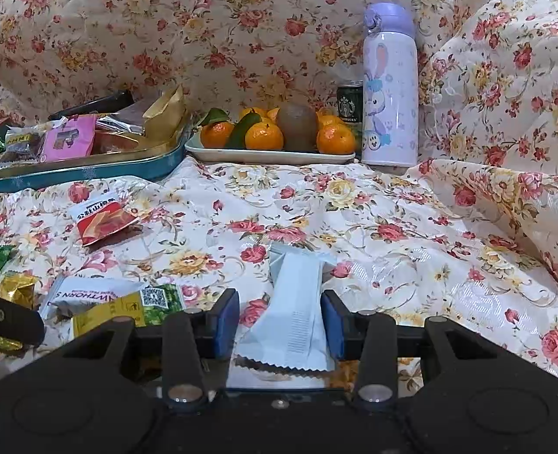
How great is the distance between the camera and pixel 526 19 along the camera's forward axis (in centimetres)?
19.4

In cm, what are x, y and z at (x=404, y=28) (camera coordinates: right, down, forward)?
(13.9, -22.0, 29.1)

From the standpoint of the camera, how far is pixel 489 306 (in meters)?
0.155

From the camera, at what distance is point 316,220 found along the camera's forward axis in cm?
24.2

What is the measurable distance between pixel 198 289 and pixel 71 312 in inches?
2.98

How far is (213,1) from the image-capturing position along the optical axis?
0.330m

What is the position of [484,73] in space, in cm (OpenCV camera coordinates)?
(21.4, -15.9, 26.1)

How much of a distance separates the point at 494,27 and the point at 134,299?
39.0 centimetres

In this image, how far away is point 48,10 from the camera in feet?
0.955

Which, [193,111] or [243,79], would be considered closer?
[243,79]

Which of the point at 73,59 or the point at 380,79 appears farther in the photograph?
the point at 73,59

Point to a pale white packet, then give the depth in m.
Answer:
[296, 301], 0.132 m

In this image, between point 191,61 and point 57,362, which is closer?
point 57,362

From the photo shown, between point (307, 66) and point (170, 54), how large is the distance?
0.617ft

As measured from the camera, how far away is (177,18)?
0.343 m

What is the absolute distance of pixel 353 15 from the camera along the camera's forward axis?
33.6 cm

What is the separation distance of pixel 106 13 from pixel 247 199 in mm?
337

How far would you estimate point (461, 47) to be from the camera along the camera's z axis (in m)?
0.291
